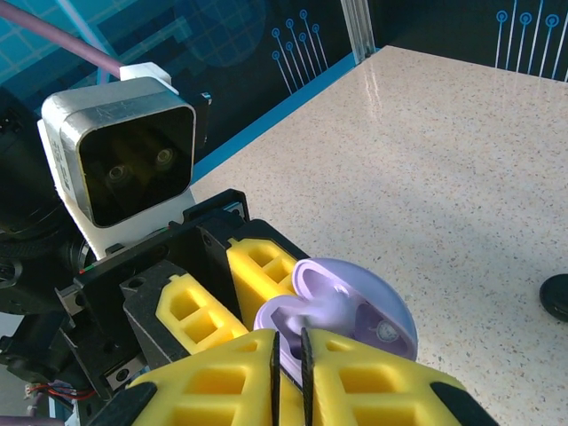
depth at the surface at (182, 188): 5.5 in
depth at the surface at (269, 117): 30.3 in
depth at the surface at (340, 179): 21.9 in
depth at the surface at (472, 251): 15.9 in
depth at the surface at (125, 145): 4.3 in
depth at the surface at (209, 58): 26.4 in
